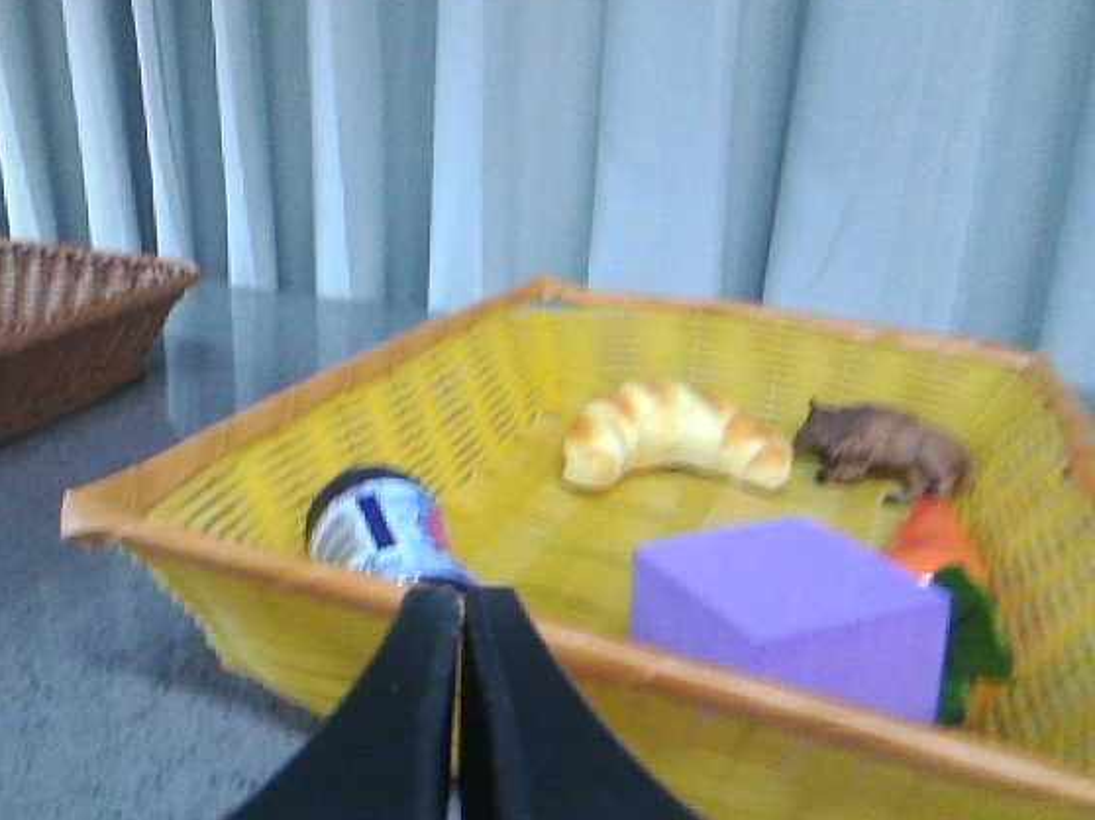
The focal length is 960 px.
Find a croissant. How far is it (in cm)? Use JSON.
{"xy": [656, 424], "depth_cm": 47.3}
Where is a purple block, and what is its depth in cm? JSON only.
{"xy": [783, 601], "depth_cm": 25.4}
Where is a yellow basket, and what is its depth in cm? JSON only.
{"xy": [856, 799], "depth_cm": 21.5}
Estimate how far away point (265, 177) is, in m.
0.839
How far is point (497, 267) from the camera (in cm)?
79.5
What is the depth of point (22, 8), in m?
0.845
